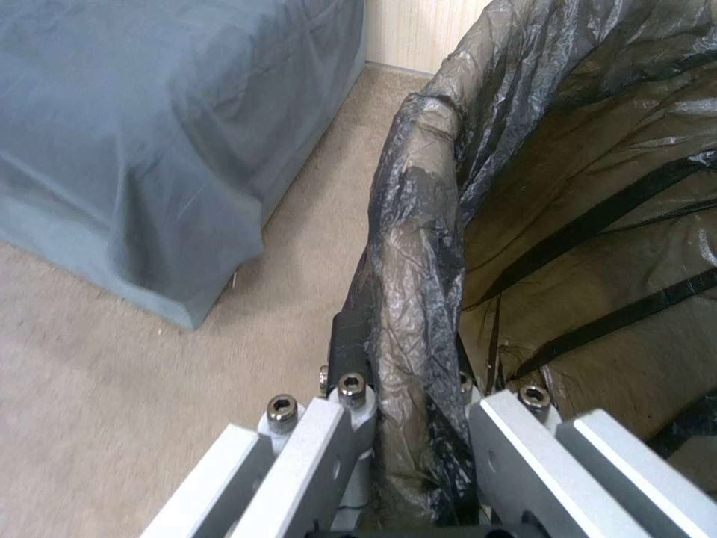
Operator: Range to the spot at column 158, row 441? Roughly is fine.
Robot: approximately 52 centimetres
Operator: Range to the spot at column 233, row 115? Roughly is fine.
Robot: approximately 50 centimetres
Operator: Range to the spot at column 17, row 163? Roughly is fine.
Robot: approximately 45 centimetres
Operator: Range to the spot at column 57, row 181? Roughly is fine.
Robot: approximately 44 centimetres
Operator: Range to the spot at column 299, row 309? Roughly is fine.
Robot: approximately 64 centimetres
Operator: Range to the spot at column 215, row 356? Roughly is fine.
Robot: approximately 60 centimetres
